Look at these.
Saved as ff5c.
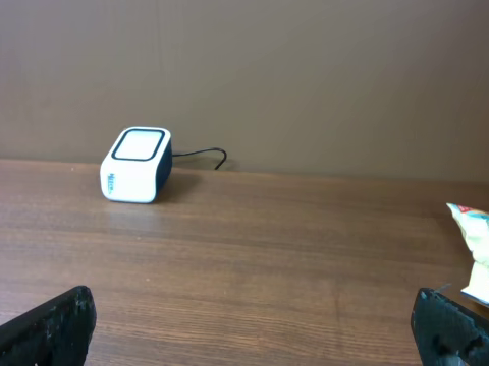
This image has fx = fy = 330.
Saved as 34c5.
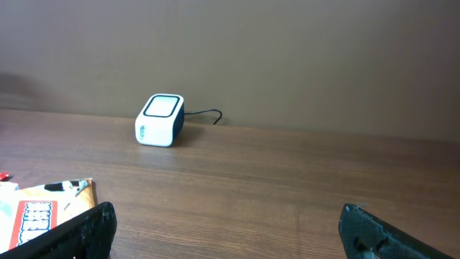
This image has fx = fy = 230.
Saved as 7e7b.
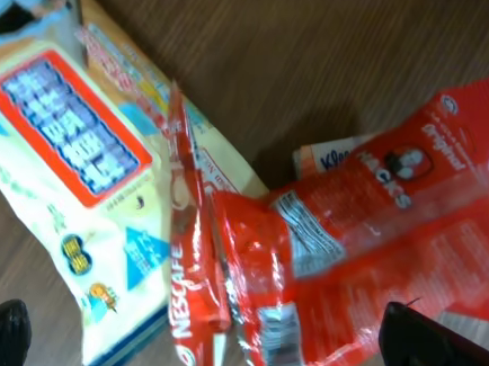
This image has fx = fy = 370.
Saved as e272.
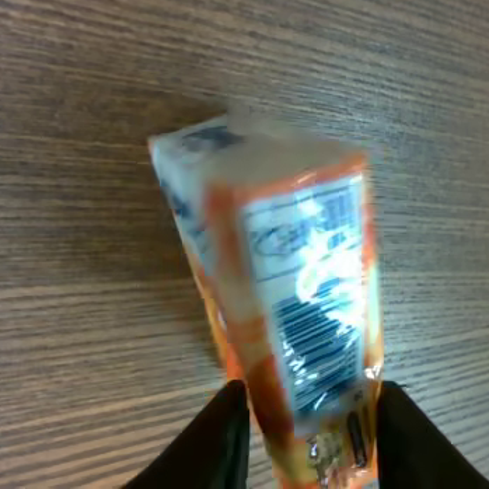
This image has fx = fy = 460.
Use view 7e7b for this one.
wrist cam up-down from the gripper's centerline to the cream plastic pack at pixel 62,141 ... 1.6 centimetres up.
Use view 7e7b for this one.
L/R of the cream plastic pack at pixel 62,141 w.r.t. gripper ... Left.
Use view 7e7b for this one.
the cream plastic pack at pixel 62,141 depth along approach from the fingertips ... 10.0 centimetres.
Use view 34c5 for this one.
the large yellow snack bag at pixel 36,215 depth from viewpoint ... 29.0 centimetres.
